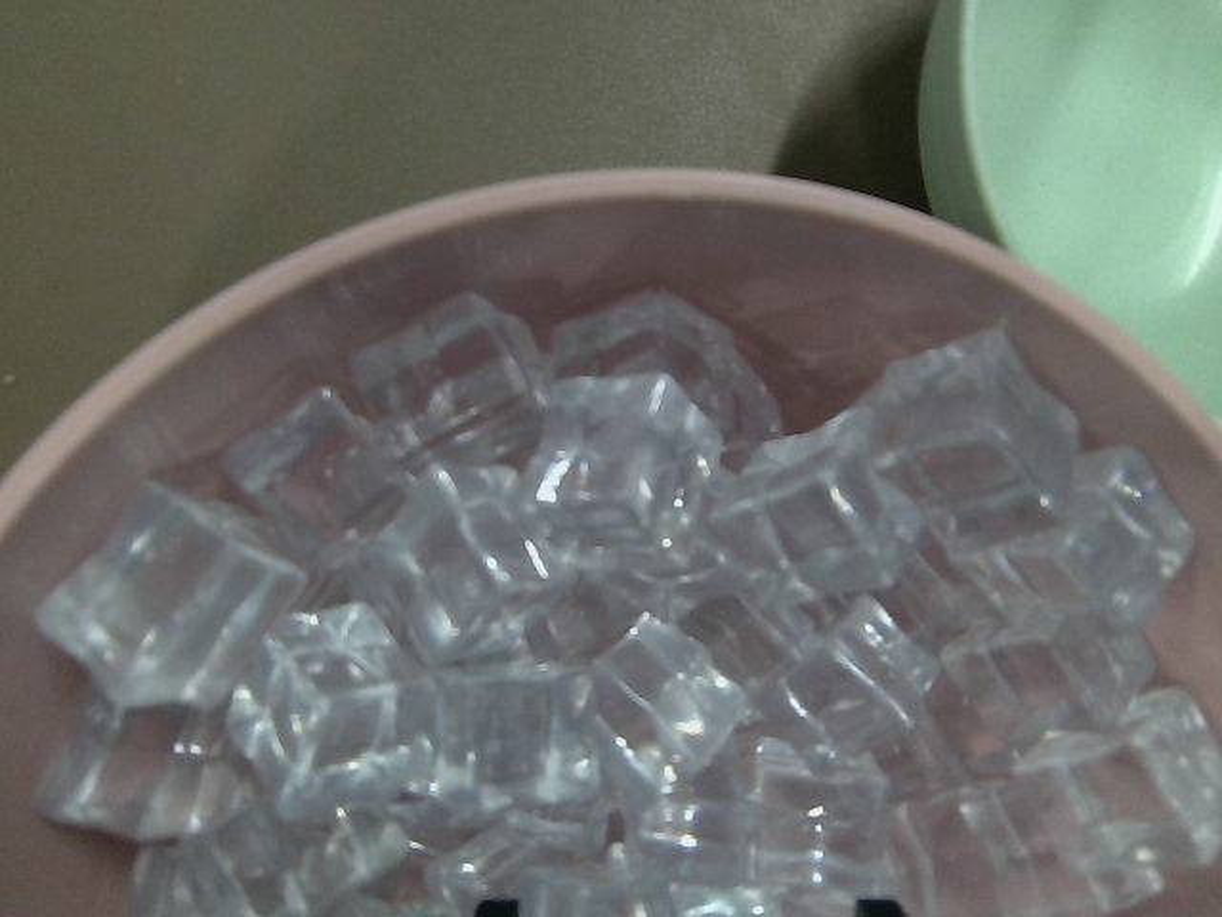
For a 60 millimetres opening, is the ice at (163,612) narrow enough?
=> yes
Depth estimate for the ice at (163,612), please. Use a full sentence.
=> From the lens, the ice at (163,612) is about 127 millimetres away.
